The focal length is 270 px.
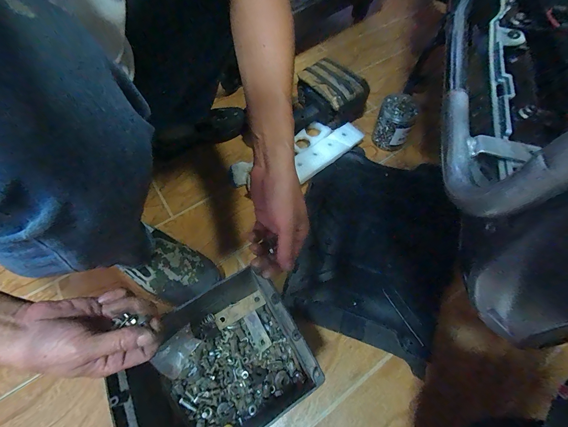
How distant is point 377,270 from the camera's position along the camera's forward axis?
0.507 m

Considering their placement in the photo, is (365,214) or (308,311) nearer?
(308,311)

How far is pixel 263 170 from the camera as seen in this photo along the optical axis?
33.3 cm

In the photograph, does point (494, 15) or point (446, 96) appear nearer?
point (446, 96)

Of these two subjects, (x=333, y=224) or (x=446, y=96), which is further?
(x=333, y=224)

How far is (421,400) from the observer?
0.404m

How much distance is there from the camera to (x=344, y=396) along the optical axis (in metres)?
0.415

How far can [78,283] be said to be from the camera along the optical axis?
20.59 inches

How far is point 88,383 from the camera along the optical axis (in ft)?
1.399

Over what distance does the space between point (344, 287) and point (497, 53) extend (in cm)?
38.8

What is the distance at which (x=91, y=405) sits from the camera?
413mm

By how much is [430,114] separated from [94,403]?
895 mm

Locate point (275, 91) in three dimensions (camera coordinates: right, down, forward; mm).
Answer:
(-10, -146, 323)

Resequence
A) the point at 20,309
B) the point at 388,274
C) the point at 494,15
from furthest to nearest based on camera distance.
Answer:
1. the point at 388,274
2. the point at 494,15
3. the point at 20,309

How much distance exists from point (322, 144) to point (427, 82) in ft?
1.144

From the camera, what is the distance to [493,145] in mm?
226

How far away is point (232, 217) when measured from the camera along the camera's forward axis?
1.935 feet

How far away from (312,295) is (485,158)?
0.345m

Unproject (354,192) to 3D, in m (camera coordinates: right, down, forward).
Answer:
(0.157, -0.048, 0.604)

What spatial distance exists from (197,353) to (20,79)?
0.397 meters

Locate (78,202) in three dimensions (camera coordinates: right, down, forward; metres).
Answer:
(-0.115, -0.006, 0.150)

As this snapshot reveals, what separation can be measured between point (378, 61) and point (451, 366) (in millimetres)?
821

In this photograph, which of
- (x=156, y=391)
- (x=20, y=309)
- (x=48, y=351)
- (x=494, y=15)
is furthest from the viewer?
(x=156, y=391)
